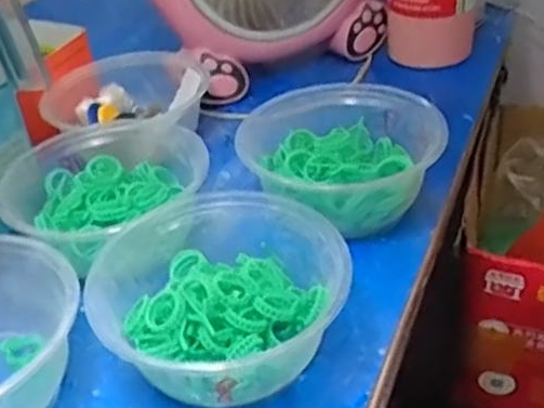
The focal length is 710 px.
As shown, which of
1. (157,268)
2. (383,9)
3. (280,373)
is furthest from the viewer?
(383,9)

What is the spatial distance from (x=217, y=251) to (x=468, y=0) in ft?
1.178

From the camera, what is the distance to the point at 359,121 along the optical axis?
52.2 cm

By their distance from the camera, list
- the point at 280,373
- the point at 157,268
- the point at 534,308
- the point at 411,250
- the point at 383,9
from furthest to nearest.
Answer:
1. the point at 383,9
2. the point at 534,308
3. the point at 411,250
4. the point at 157,268
5. the point at 280,373

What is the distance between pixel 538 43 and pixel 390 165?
0.462m

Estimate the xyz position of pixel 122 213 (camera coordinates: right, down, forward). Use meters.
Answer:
(-0.094, 0.006, 0.445)

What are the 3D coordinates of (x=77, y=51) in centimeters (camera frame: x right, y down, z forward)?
(-16.6, -13.0, 60.1)

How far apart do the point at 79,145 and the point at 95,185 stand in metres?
0.045

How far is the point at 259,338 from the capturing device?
1.194ft

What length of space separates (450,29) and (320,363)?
1.257 feet

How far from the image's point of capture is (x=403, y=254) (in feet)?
1.504

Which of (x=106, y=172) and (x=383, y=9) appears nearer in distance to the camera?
(x=106, y=172)

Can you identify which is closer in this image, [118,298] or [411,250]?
[118,298]

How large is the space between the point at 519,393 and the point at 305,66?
0.369 m

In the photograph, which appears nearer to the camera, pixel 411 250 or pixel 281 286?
pixel 281 286

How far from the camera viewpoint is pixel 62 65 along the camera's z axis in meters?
0.585

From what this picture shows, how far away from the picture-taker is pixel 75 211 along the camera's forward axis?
45.1cm

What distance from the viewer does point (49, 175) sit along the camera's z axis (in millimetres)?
500

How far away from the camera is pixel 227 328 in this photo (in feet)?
1.200

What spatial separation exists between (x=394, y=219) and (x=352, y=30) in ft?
0.887

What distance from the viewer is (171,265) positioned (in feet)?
1.379

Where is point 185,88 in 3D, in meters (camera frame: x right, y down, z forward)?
(-0.075, -0.100, 0.612)

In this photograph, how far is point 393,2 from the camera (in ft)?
2.148
